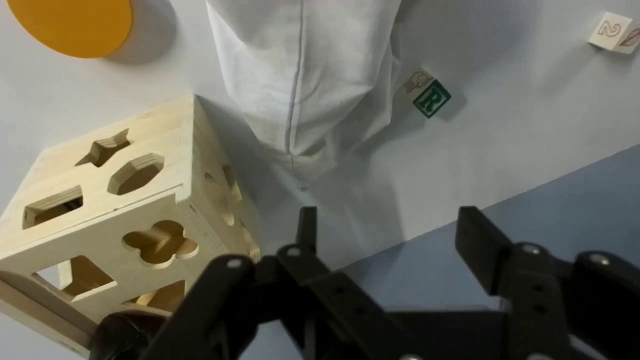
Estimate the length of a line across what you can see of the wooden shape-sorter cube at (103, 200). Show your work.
Actual span: about 16.0 cm
Endpoints: (78, 138), (150, 314)
Apparent span = sqrt((150 - 78)^2 + (314 - 138)^2) = 190 px
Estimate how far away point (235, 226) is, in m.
0.278
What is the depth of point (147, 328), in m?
0.261
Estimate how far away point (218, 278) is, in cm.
10.7
